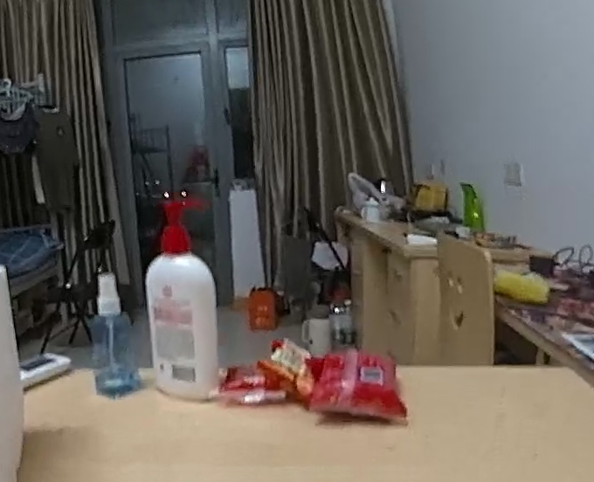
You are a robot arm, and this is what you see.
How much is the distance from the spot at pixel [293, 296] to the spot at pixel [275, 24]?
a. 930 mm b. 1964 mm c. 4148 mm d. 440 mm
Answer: b
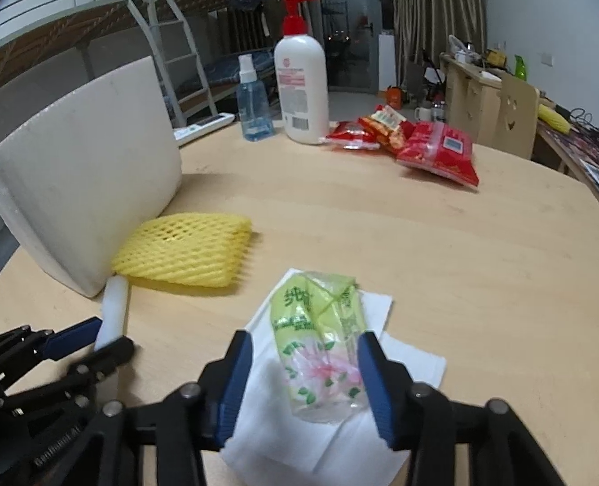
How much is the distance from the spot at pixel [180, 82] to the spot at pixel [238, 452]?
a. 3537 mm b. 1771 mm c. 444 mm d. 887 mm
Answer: a
